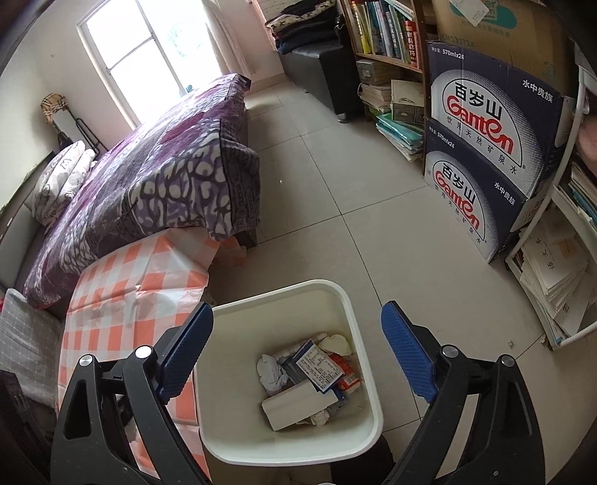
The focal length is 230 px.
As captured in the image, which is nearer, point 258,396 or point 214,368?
point 214,368

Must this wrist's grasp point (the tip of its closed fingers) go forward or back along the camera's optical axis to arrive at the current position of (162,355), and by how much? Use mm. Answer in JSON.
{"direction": "back", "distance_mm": 62}

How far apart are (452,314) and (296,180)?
0.698m

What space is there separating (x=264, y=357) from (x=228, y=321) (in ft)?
0.474

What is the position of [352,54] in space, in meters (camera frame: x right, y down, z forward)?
(0.234, -0.821, 0.724)

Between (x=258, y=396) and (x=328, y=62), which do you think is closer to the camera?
(x=258, y=396)

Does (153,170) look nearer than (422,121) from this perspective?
Yes

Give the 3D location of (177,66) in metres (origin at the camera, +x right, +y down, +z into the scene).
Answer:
(-1.265, -1.860, 1.611)

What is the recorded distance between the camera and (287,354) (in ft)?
1.424

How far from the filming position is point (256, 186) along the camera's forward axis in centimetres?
56.7

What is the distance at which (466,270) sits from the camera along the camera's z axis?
1.570ft

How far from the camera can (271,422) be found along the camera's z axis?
12.77 inches

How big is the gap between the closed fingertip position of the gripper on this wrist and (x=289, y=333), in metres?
0.286

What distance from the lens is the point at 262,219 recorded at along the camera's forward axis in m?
0.789

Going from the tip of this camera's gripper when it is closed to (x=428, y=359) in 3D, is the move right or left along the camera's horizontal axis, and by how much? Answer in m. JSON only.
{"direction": "right", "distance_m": 0.046}

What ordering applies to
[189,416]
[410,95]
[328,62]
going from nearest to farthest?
[189,416], [410,95], [328,62]

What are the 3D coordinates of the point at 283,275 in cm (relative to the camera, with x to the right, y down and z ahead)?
(-4.3, 8.7, 63.4)

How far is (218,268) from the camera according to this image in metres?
0.714

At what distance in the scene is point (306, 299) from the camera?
0.309 meters

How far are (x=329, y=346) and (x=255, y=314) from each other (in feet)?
0.580

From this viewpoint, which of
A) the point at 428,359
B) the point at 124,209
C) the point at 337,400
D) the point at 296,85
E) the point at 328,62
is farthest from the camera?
the point at 296,85

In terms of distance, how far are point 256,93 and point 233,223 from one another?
206.3 cm

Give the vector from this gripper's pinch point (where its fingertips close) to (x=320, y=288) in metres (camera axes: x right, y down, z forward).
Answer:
(0.027, 0.022, 0.165)

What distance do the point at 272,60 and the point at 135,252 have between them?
2278mm

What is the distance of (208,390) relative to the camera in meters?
0.255

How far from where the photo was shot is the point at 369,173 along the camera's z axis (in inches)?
30.52

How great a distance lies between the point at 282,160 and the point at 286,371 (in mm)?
850
